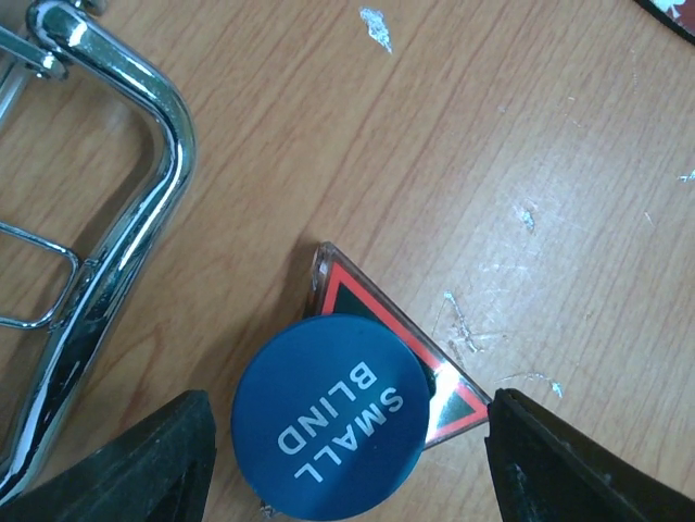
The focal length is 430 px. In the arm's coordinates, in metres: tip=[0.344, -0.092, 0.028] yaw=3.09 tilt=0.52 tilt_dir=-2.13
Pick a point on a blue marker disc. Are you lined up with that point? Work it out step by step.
Blue marker disc: at (331, 407)
Where the gripper would land: (344, 411)
Offset right in the image ≈ -0.003 m
Offset up in the image ≈ 0.002 m
Image right, in the arm's axes = (cos(yaw), sin(yaw)) = (cos(3.09), sin(3.09)) = (-0.999, 0.052)
Image up, in the arm's axes = (-sin(yaw), cos(yaw)) = (-0.052, -0.999)
Move = offset right × image right + offset up × image up = -0.003 × (-0.999, 0.052) + 0.002 × (-0.052, -0.999) = (0.003, -0.002) m
Goal = tip + move = (0.344, -0.092) + (0.003, -0.002) = (0.347, -0.094) m
Distance to move = √(0.003² + (-0.002)²) = 0.004 m
Lined up (within 0.02 m)? 0.004 < 0.02, so yes
